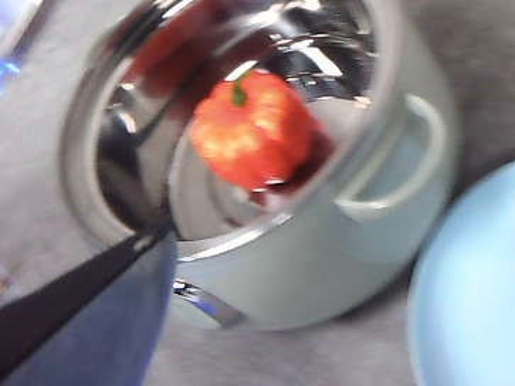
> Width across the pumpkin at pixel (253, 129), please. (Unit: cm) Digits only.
7.5
